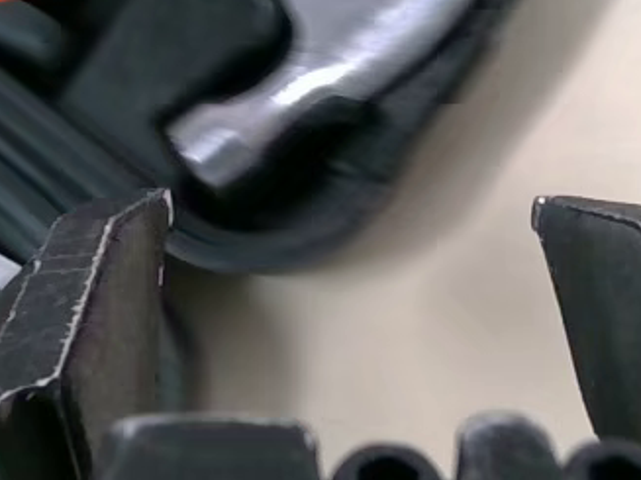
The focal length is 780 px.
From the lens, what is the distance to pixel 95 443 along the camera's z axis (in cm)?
6.7

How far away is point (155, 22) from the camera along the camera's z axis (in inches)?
6.61

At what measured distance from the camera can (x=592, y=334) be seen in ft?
0.308

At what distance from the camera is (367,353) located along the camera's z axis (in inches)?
6.09

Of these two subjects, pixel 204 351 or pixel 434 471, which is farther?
pixel 204 351

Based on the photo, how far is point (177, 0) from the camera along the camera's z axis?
16.9cm

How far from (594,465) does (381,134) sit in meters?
0.112

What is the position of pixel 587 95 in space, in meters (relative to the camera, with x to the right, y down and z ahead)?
(0.054, -0.030, 0.158)

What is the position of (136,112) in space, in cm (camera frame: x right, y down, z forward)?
(-3.9, -2.8, 16.5)

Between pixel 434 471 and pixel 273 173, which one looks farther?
pixel 273 173

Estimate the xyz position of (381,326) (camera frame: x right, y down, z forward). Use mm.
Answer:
(12, 17, 155)

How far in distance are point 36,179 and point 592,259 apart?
0.117 m

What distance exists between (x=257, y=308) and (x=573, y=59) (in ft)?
0.271

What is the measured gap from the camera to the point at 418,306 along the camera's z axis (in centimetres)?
15.4

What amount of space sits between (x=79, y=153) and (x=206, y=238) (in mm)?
32

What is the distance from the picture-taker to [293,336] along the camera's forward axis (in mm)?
158

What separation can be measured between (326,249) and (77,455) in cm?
9.8

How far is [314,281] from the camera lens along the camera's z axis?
0.159m

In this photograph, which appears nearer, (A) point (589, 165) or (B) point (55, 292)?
(B) point (55, 292)

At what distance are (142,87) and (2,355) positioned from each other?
11.1cm

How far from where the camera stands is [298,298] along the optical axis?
6.27 inches
